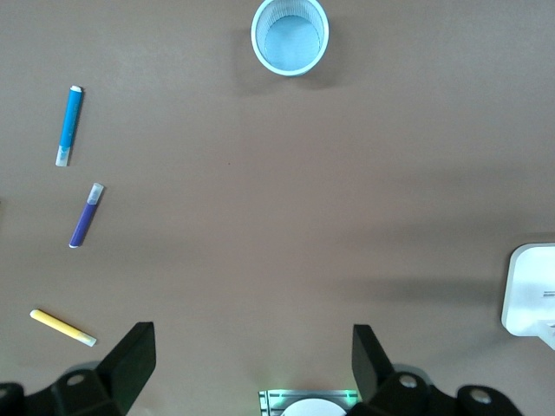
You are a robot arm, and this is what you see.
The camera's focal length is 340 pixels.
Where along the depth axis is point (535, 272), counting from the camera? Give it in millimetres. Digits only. 546
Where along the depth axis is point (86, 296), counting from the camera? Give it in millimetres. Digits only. 636
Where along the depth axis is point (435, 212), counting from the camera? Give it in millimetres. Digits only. 540
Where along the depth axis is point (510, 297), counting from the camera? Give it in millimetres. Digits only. 563
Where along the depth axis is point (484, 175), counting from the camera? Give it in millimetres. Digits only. 517
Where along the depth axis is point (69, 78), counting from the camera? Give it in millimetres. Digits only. 515
